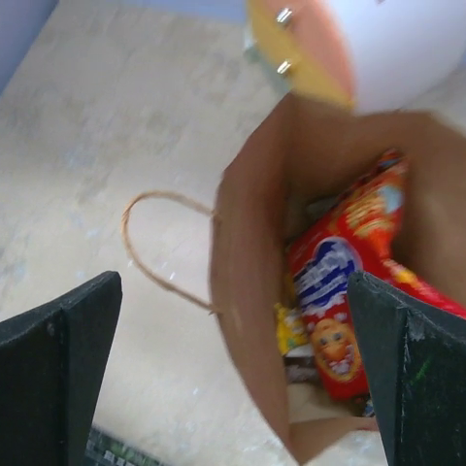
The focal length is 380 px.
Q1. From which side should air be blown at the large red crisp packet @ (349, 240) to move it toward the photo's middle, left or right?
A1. right

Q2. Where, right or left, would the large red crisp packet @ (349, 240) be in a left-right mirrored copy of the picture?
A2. left

